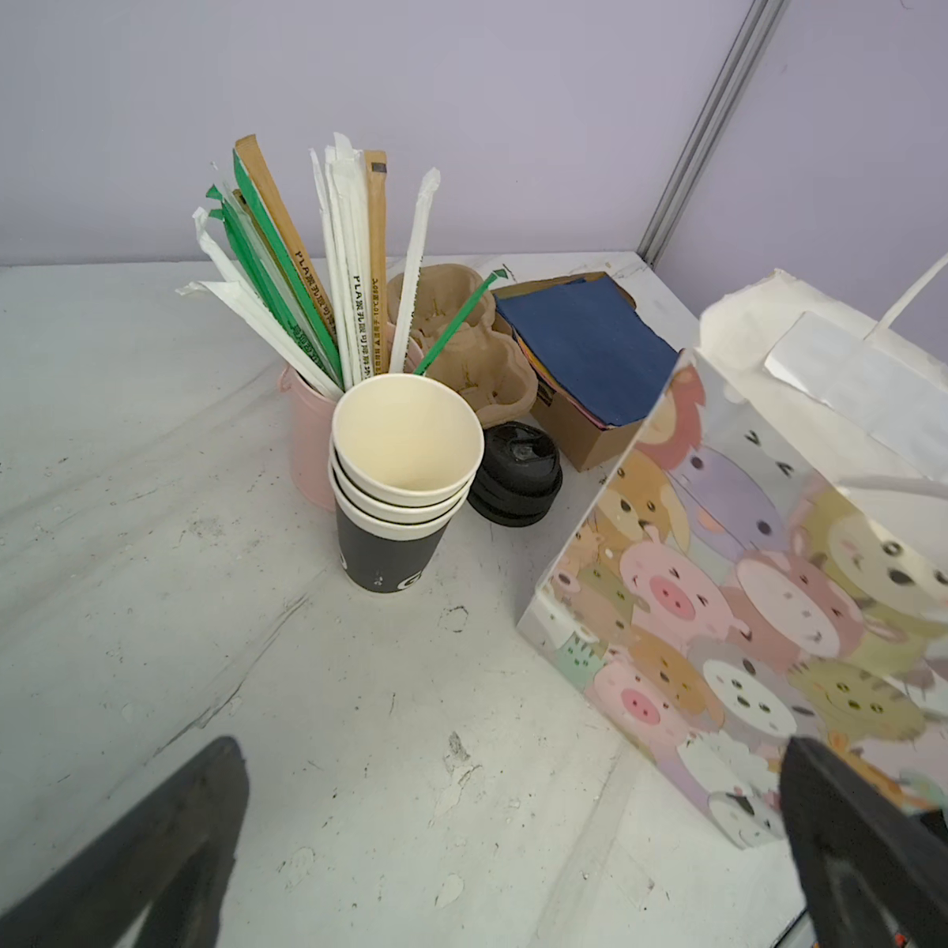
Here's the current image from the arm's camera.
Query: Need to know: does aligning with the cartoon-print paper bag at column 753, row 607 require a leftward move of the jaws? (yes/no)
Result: No.
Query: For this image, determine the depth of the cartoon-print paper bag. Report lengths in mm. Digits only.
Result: 263
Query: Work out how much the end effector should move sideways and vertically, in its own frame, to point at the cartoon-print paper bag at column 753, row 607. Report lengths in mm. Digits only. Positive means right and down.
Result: (114, 88)
